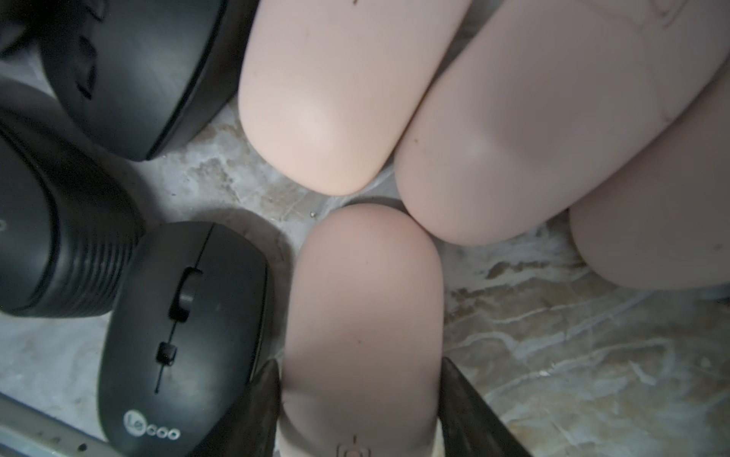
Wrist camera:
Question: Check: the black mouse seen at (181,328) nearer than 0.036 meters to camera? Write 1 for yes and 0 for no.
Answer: 0

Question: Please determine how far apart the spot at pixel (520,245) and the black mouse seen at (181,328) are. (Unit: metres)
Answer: The real-world distance between the spot at pixel (520,245) and the black mouse seen at (181,328) is approximately 0.130 meters.

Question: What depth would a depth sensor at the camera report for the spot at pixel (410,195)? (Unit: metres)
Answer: The spot at pixel (410,195) lies at roughly 0.090 meters from the camera.

